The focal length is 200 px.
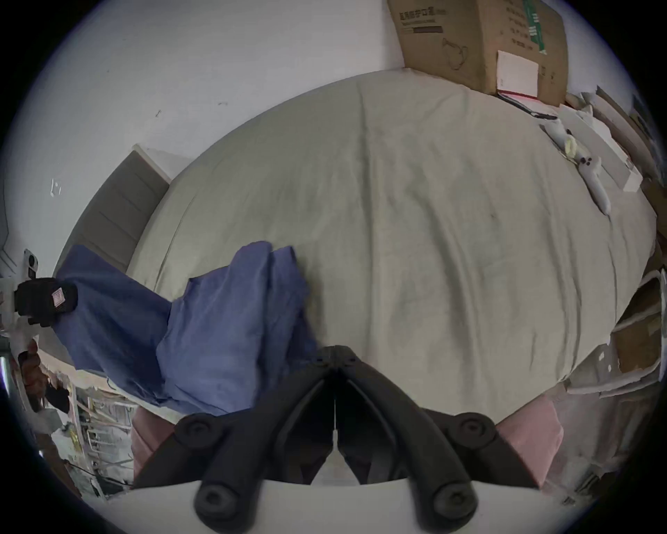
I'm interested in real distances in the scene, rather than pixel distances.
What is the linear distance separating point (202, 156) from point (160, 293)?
2.722ft

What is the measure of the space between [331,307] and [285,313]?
0.042 meters

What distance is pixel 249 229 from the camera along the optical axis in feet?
0.883

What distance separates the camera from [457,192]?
18.3 cm

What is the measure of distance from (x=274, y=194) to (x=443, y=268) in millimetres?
257

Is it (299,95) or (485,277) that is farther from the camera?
(299,95)

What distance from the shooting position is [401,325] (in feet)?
0.484

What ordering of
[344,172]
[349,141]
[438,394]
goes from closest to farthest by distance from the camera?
[438,394]
[344,172]
[349,141]

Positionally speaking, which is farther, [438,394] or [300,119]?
[300,119]

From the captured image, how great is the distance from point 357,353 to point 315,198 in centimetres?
19.4

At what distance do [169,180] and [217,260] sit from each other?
1191mm

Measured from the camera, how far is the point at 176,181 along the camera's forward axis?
76.6cm

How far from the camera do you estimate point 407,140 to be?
9.89 inches

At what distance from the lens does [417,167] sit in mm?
219

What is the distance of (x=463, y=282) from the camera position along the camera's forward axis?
14.3 centimetres

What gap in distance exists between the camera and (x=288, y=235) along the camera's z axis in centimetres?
23.4

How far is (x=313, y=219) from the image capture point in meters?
0.232

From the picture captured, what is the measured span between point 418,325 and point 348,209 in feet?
0.477

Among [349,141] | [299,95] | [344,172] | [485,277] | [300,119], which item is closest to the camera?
[485,277]

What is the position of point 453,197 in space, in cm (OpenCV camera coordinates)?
(13.1, -7.6, 18.2)

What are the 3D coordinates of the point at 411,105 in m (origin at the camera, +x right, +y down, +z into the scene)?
(0.172, -0.356, 0.316)

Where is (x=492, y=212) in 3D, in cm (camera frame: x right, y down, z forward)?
(16.6, -5.8, 15.8)

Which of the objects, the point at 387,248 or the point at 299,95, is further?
the point at 299,95
